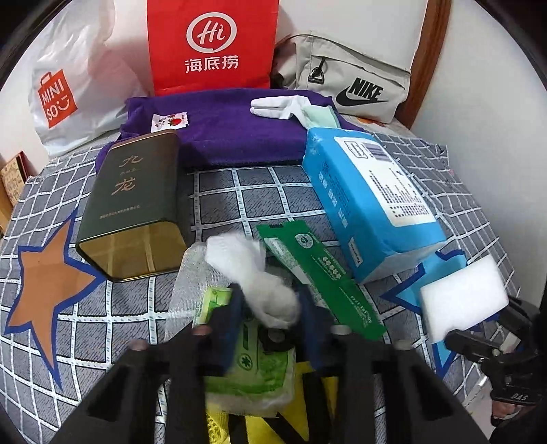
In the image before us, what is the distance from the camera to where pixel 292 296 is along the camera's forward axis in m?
0.108

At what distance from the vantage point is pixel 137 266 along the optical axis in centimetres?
13.2

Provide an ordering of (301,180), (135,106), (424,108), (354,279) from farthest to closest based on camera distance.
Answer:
(424,108) → (135,106) → (301,180) → (354,279)

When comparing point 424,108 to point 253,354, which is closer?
point 253,354

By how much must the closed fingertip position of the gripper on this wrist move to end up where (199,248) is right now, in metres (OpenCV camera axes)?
(-0.047, -0.028, 0.004)

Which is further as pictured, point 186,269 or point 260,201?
point 260,201

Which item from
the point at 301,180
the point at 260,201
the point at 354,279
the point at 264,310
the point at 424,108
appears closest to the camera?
the point at 264,310

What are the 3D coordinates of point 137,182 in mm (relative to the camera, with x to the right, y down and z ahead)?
(-91, -37, 119)

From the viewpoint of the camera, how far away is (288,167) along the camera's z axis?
0.786 ft

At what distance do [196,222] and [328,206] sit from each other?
4.88 inches

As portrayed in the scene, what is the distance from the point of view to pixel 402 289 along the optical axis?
6.40 inches

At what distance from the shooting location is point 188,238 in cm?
14.4

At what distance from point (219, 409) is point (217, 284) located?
0.079 metres

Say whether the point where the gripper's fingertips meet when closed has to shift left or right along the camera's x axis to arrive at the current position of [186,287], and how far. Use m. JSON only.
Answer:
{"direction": "left", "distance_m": 0.057}

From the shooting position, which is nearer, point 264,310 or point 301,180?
point 264,310

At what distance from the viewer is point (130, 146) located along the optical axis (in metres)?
0.146

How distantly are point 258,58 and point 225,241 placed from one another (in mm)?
354

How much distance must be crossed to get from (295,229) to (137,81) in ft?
1.294

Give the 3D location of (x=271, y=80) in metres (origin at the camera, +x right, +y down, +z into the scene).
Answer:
(0.002, -0.316, 0.336)

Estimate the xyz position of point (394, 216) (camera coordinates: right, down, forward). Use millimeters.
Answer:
(92, -16, 136)

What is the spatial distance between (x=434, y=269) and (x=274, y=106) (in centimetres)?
32.5

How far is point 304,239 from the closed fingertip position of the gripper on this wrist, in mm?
64

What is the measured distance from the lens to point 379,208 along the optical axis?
13.8 cm

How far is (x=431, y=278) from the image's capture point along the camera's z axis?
0.559ft

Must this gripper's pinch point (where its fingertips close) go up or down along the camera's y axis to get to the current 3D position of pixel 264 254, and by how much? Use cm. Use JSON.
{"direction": "up", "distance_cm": 2.4}

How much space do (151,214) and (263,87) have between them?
35.9 cm

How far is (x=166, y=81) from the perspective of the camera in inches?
10.63
